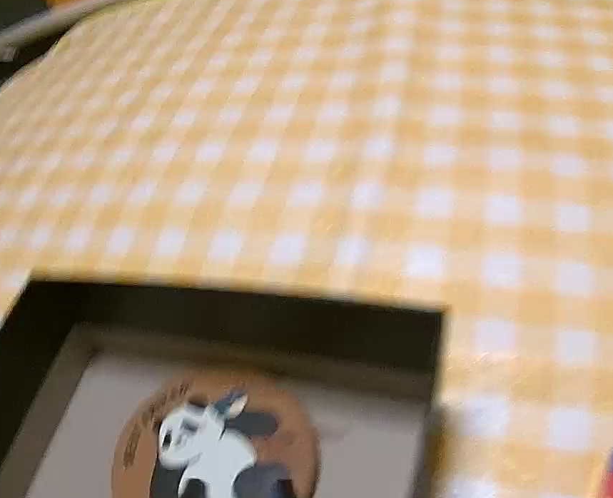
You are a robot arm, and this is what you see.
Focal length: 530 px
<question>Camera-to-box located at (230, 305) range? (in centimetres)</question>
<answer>21.6</answer>
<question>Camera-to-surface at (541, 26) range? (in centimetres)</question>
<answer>38.4</answer>
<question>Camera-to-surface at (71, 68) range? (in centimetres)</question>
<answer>54.1</answer>
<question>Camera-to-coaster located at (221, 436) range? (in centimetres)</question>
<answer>22.8</answer>
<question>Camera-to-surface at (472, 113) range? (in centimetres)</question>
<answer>33.8</answer>
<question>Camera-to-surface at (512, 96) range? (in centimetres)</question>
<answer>34.0</answer>
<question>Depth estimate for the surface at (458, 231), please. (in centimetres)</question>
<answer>28.2</answer>
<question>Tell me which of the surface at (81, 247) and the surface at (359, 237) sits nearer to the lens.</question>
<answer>surface at (359, 237)</answer>
